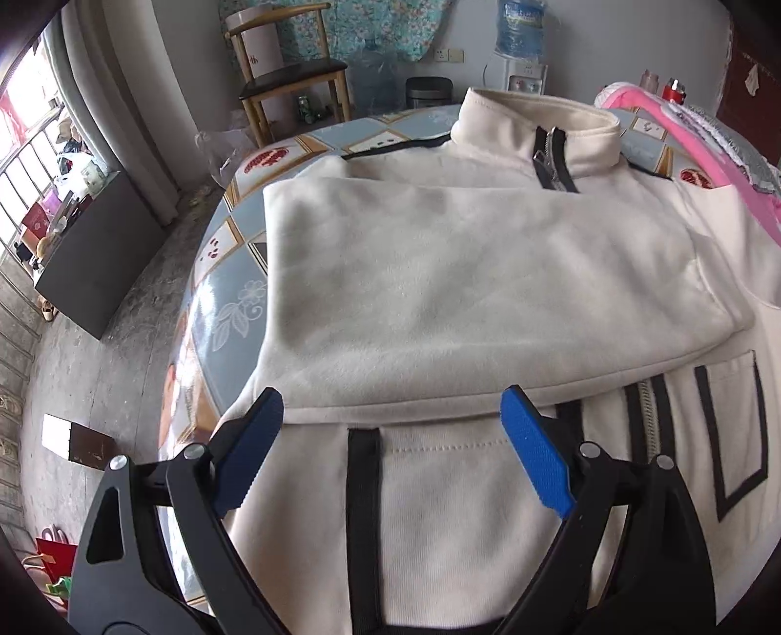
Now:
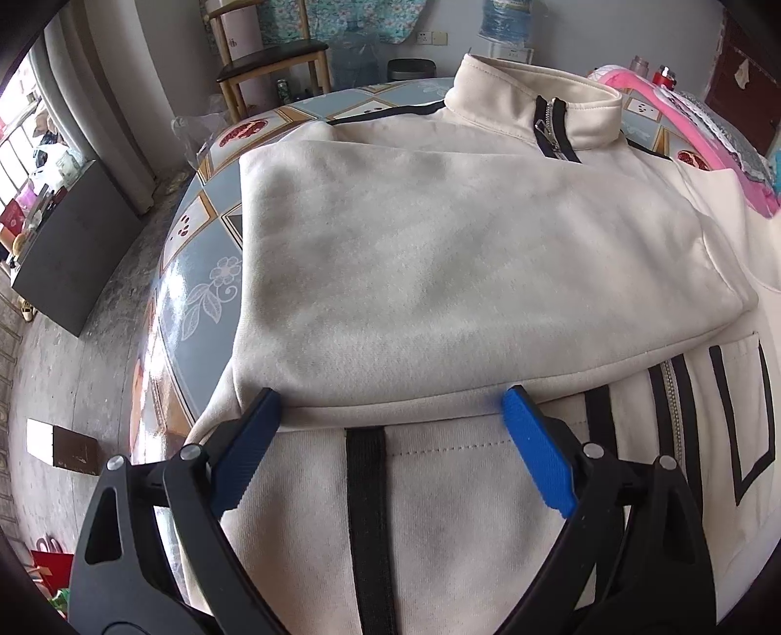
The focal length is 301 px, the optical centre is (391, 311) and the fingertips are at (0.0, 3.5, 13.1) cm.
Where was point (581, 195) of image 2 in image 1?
[571, 224]
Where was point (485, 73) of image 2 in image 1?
[487, 107]
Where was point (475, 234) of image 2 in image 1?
[468, 265]
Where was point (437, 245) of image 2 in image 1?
[433, 276]
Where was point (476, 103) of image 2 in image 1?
[478, 136]
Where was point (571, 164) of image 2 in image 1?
[564, 195]
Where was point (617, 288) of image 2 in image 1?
[597, 312]
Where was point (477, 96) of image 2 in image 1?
[479, 130]
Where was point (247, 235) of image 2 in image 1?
[271, 263]
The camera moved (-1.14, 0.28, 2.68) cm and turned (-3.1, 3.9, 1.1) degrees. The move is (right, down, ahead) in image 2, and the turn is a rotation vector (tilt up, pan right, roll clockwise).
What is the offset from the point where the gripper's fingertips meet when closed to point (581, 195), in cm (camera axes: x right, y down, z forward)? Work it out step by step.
Same point in image 1: (571, 224)
Lens distortion: too large to triangulate
Depth ≈ 16.4 cm
Right of the camera ≈ 12.9 cm
Down from the camera ≈ -7.9 cm
From the fingertips = (right, down, depth) - fingertips = (12.9, -7.9, 16.4) - (0.0, 3.5, 13.1) = (12.9, -11.4, 3.3) cm
Would the fingertips close on that exact spot? no
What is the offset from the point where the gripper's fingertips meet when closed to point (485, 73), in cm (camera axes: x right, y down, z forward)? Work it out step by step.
Same point in image 1: (487, 107)
Lens distortion: too large to triangulate
Depth ≈ 19.2 cm
Right of the camera ≈ 8.3 cm
Down from the camera ≈ -20.9 cm
From the fingertips = (right, down, depth) - fingertips = (8.3, -20.9, 19.2) - (0.0, 3.5, 13.1) = (8.3, -24.4, 6.1) cm
Would the fingertips close on that exact spot? no
